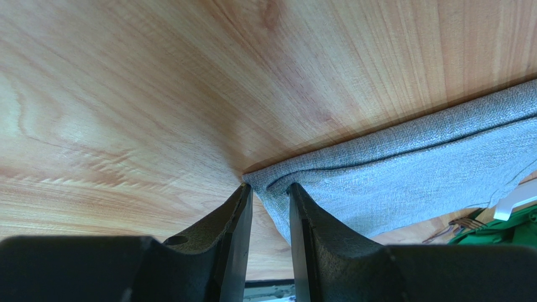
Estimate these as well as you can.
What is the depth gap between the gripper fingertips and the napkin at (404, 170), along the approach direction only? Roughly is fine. Still 2 cm.
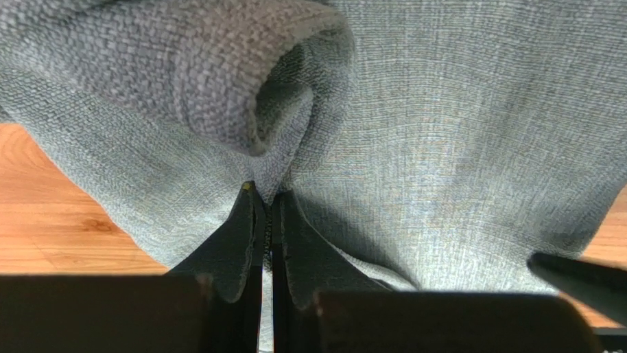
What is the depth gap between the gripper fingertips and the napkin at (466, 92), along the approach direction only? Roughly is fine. Still 1 cm.
